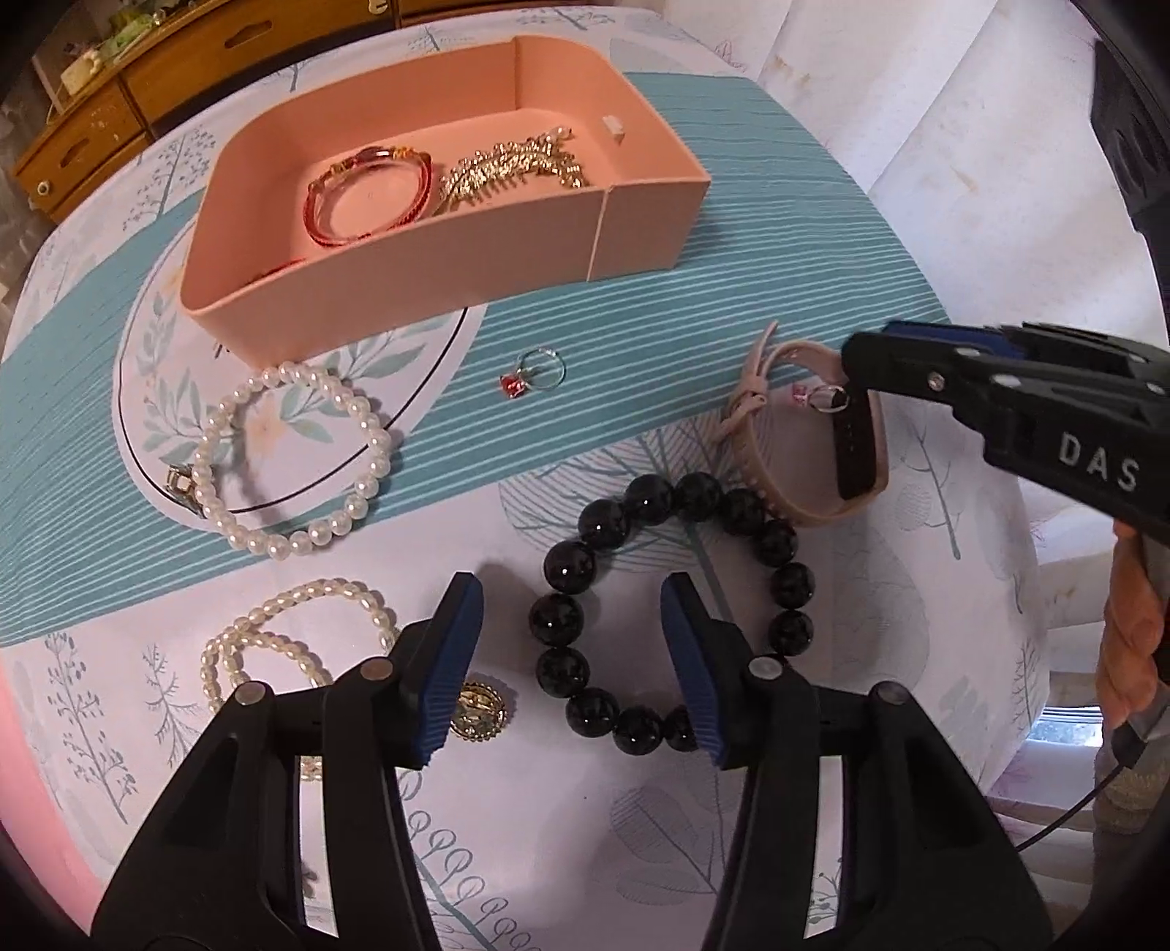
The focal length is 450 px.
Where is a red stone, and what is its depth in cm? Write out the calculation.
Pixel: (538, 370)
Endpoints: (499, 380), (565, 362)
Apparent size = √((565 − 499)² + (380 − 362)²) = 68 px
Physical size ≈ 2.3 cm
Distance = focal length × physical size ÷ apparent size = 450 × 2.3 ÷ 68 = 15.2 cm
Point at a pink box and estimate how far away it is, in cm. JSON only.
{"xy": [644, 220], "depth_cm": 13.3}
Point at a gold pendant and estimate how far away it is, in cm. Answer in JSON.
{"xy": [480, 714], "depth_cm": 11.6}
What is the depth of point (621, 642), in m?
0.129
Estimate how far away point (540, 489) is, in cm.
13.9
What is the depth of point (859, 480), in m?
0.133
